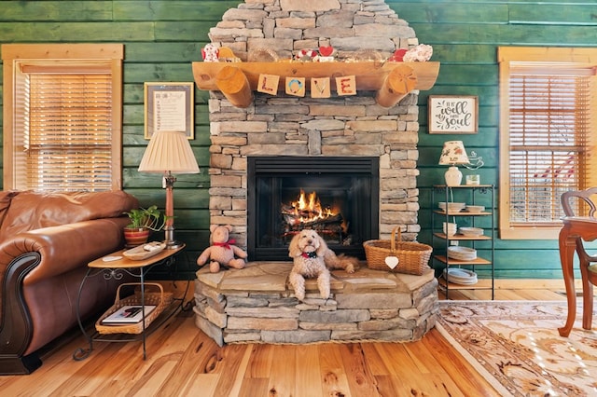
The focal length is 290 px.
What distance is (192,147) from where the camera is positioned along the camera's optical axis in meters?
2.52

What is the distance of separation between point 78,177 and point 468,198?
3.52 m

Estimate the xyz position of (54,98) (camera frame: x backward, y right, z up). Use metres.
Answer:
(-2.59, -2.19, 0.90)

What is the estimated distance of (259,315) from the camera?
1.72m

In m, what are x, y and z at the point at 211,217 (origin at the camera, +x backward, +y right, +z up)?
(-2.18, -0.66, -0.14)

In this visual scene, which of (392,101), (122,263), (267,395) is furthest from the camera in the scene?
(392,101)

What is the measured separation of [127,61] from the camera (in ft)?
8.24

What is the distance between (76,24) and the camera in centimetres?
252

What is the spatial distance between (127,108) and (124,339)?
6.12 ft

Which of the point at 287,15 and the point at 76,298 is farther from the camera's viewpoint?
the point at 287,15

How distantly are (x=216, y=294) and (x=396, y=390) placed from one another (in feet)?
3.52

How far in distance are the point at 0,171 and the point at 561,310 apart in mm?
4700

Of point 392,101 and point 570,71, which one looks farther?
point 570,71

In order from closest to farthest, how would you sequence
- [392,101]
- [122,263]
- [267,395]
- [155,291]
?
[267,395] → [122,263] → [392,101] → [155,291]

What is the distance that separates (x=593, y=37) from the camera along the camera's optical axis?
2.64 metres

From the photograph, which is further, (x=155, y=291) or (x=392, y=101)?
(x=155, y=291)

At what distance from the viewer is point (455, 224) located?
2.42m

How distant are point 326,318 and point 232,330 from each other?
568 millimetres

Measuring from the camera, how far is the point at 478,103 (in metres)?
2.58

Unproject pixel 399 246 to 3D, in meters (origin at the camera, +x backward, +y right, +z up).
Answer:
(-2.07, 0.73, -0.34)

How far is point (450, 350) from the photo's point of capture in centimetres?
165

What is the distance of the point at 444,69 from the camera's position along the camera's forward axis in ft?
8.47

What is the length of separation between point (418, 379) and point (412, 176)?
1.36m
